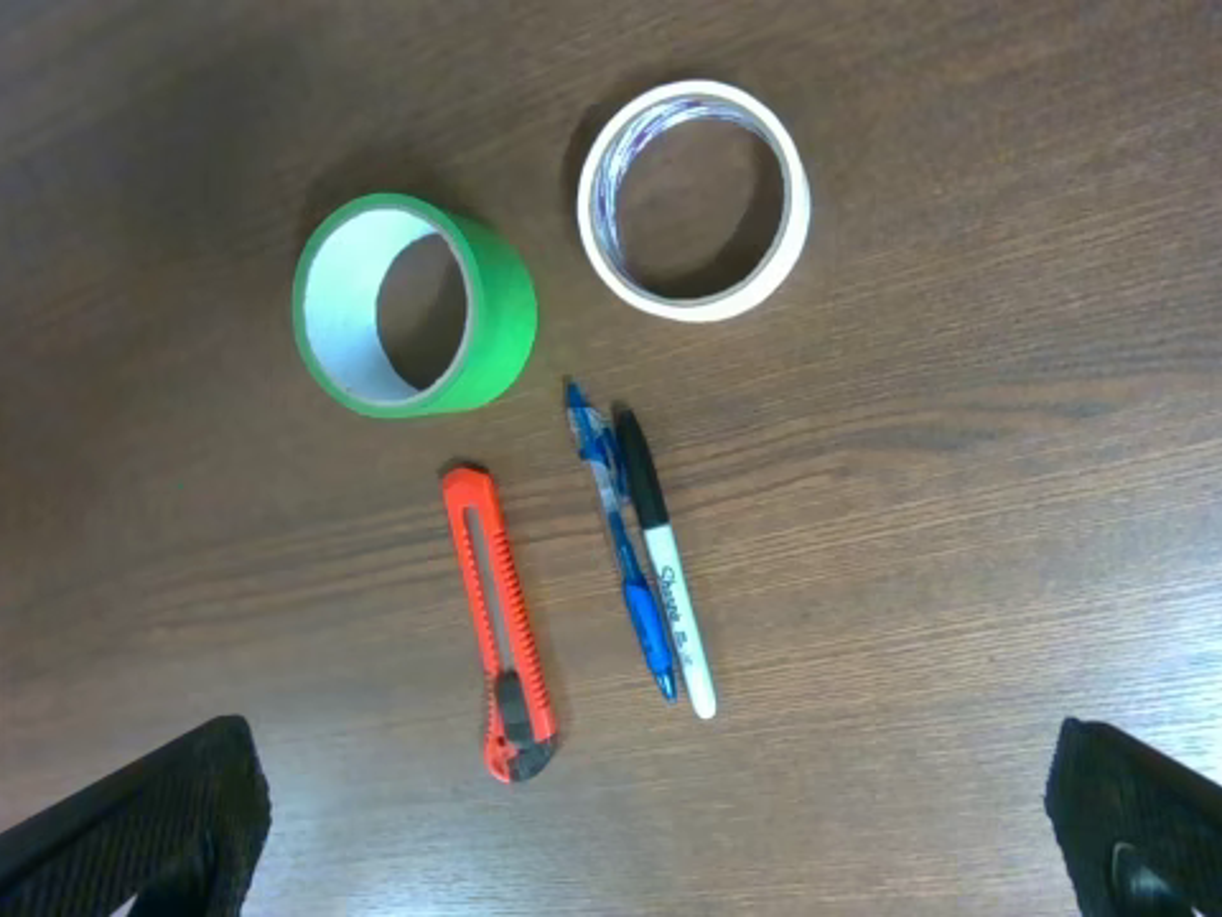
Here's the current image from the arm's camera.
Input: If the arm was aimed at the white tape roll at (686, 100) but stopped at the green-edged tape roll at (370, 230), on which side of its target did it miss, left or right?
Output: Left.
Input: Which way in the image should the white tape roll at (686, 100) be dragged so it ends up nearer the green-edged tape roll at (370, 230), right or left?
Output: Left.
